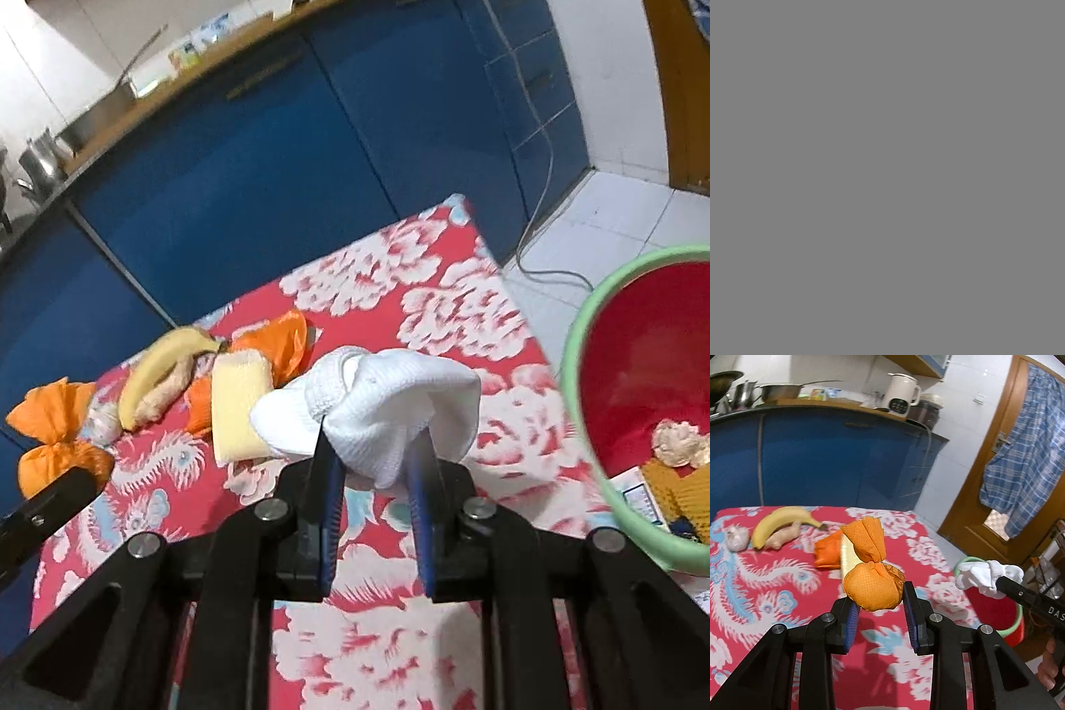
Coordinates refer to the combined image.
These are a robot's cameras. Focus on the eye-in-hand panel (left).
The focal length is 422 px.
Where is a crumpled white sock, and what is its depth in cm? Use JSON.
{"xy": [379, 409], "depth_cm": 10.1}
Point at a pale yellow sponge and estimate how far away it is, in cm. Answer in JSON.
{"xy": [238, 409], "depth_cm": 29.3}
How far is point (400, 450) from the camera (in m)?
0.108
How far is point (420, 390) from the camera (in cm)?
10.7
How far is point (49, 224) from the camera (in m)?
0.478
